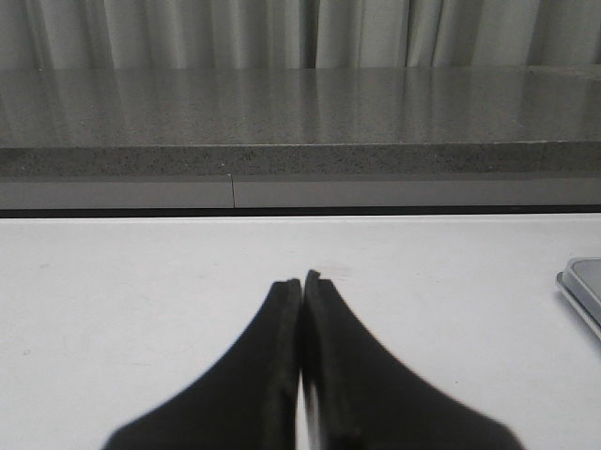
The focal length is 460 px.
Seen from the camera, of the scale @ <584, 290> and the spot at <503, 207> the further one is the spot at <503, 207>.
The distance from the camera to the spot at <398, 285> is 0.448 m.
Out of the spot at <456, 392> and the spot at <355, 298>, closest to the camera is the spot at <456, 392>.
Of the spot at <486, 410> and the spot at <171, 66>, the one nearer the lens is the spot at <486, 410>.
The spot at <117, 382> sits 0.339 m from the camera.
